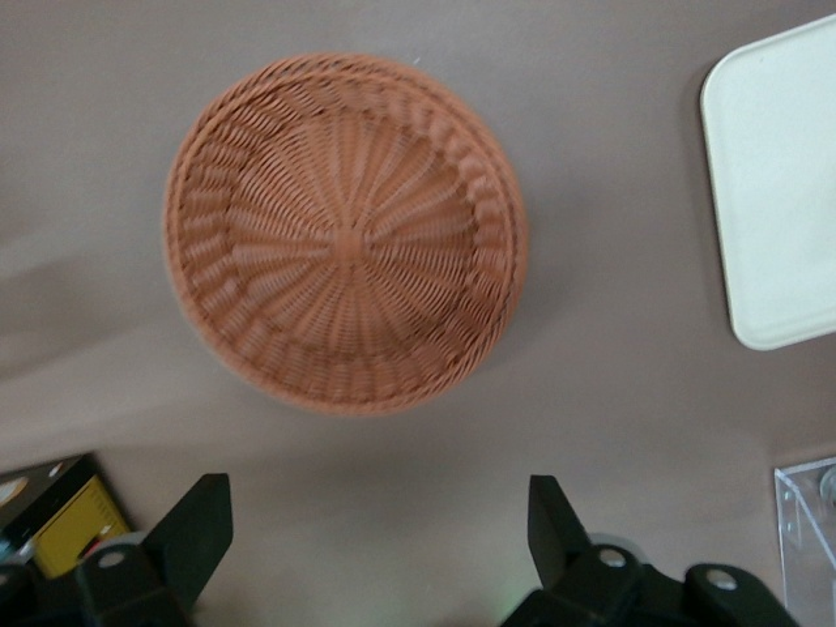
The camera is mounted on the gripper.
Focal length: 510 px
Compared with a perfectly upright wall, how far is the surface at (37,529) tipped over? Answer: 1 degree
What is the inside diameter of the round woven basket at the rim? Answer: 274mm
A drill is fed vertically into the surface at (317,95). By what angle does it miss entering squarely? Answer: 64 degrees
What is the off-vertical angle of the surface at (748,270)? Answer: 90 degrees
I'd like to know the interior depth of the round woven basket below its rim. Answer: 47mm
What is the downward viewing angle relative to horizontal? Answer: 70 degrees
